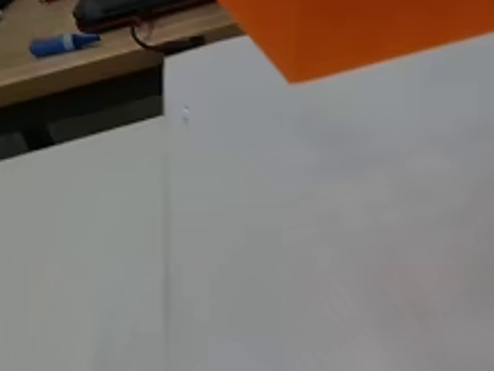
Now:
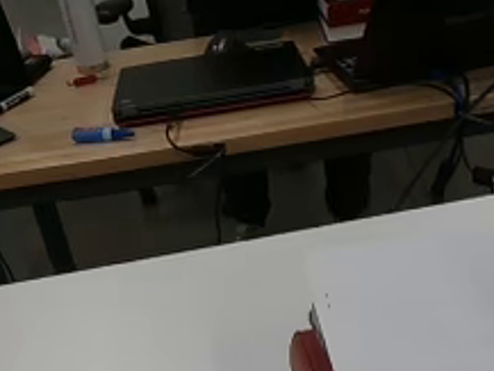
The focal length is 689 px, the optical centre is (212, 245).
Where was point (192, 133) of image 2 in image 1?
[165, 30]
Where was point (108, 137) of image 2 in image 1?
[69, 45]
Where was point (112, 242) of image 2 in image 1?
hidden
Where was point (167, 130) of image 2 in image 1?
[133, 28]
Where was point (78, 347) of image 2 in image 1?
out of view
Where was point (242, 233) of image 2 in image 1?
hidden
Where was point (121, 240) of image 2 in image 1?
hidden
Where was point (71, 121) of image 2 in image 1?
[35, 37]
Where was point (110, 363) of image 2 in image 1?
out of view
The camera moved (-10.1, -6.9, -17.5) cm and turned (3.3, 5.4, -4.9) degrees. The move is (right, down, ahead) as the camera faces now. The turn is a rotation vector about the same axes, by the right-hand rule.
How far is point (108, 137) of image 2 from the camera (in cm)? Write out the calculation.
Same point in image 1: (69, 45)
Lens distortion: small
Corrected for the turn = (69, 45) rotated by (-3.3, -5.4, 4.9) degrees = (19, 69)
Shift in x = 19 - 108 = -89 px
Pixels from centre = 19 - 212 = -193 px
Depth = (focal length * move right - pixels from centre * move ahead) / shift = (689 * (-10.1) - (-193) * (-17.5)) / (-89) = (-6958.9 - 3377.5) / (-89) = -10336.4 / (-89) = 116.1 cm
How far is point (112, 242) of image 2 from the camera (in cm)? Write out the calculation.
Same point in image 1: hidden, so can't triangulate
Depth: about 220.1 cm
